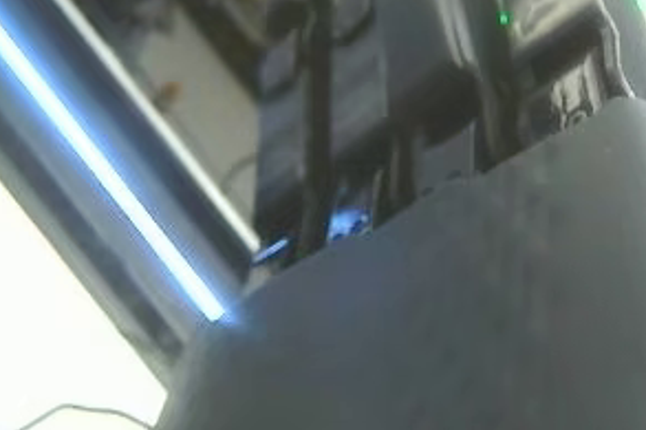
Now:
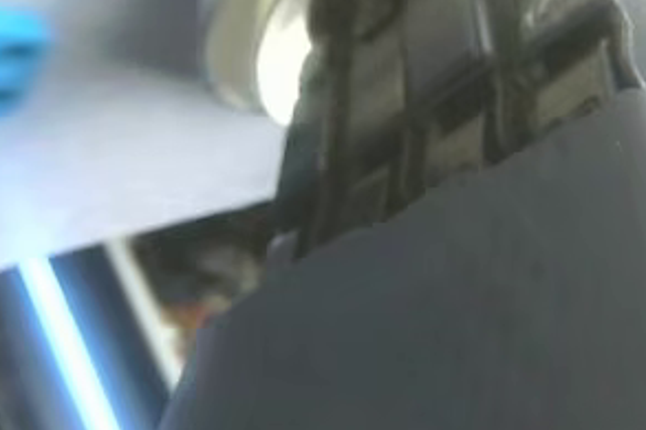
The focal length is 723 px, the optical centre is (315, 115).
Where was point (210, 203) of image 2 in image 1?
out of view
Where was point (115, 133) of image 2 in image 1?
out of view
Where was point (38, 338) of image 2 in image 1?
out of view
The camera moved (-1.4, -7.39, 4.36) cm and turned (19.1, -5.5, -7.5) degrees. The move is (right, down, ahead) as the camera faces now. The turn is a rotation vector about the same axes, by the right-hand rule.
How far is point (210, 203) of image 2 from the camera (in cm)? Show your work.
Same point in image 1: out of view, so can't triangulate
Depth ≈ 42.5 cm
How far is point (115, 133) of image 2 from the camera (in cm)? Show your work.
Same point in image 1: out of view, so can't triangulate
Depth ≈ 27.6 cm
